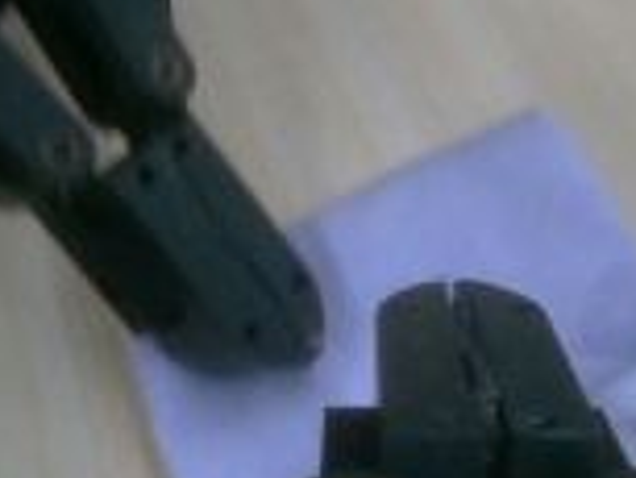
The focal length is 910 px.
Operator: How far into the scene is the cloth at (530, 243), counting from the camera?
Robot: 16.4 cm
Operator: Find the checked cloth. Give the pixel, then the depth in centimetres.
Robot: Not in this picture
